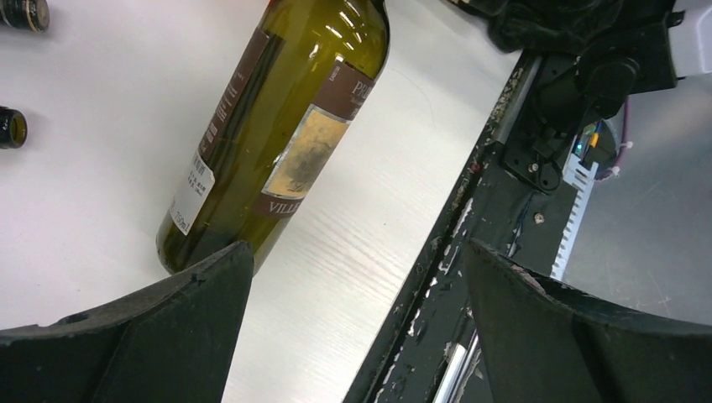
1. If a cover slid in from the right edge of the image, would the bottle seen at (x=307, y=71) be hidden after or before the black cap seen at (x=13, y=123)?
Before
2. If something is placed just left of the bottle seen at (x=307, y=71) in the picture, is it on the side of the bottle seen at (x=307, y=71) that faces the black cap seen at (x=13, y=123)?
Yes
